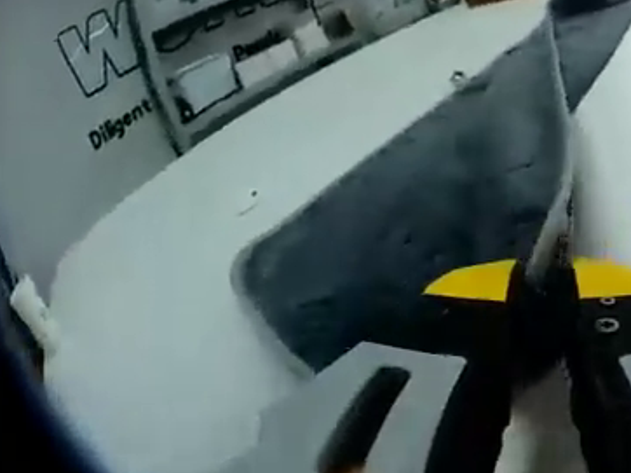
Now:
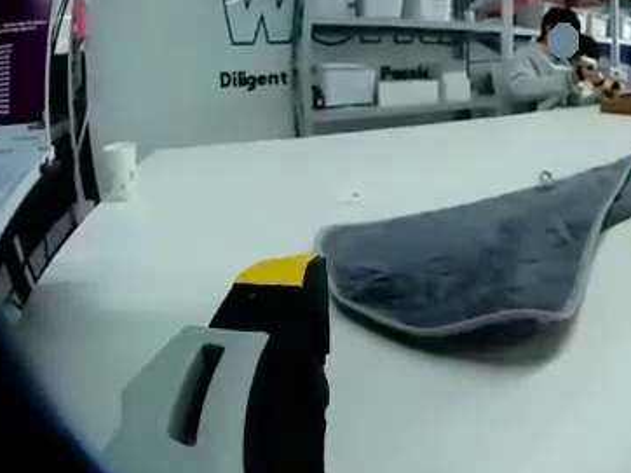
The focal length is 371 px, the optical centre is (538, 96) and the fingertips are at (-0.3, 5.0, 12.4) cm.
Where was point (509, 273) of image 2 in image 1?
[504, 193]
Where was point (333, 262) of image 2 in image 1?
[269, 302]
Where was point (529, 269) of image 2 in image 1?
[524, 175]
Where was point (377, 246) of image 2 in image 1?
[310, 255]
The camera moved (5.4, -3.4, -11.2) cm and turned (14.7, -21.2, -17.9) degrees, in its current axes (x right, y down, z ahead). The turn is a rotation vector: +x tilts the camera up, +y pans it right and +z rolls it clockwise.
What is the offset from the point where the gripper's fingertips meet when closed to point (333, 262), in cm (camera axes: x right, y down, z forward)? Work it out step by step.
Match in image 1: (269, 302)
Lens distortion: too large to triangulate
Depth by eye ≈ 27.3 cm
Right of the camera ≈ -18.5 cm
Down from the camera ≈ 15.0 cm
From the fingertips = (right, down, depth) - fingertips = (-18.5, 15.0, 27.3) - (-0.3, 5.0, 12.4) = (-18.2, 10.0, 14.9) cm
Between the fingers? no
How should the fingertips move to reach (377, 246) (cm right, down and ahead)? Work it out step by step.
Match in image 1: (310, 255)
Lens distortion: too large to triangulate
Depth by eye ≈ 31.6 cm
Right of the camera ≈ -15.8 cm
Down from the camera ≈ 14.7 cm
From the fingertips = (right, down, depth) - fingertips = (-15.8, 14.7, 31.6) - (-0.3, 5.0, 12.4) = (-15.5, 9.7, 19.2) cm
Between the fingers? no
